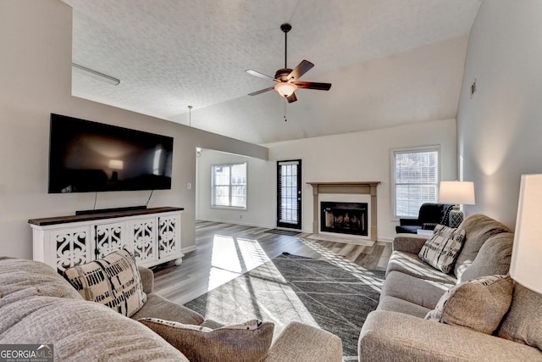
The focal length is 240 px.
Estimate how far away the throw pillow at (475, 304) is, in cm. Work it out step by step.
Edge pixels: (429, 312), (507, 312)
Physical size ≈ 34.6 cm
Size in pixels = 507 - 429 = 78 px
Depth = focal length * physical size / size in pixels = 240 * 34.6 / 78 = 106.5 cm
